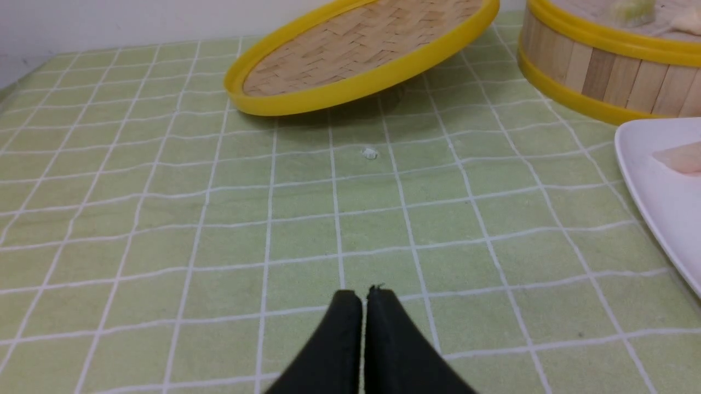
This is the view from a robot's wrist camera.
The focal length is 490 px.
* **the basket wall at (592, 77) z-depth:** 39.4 cm
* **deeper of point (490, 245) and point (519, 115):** point (519, 115)
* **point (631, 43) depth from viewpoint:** 35.9 cm
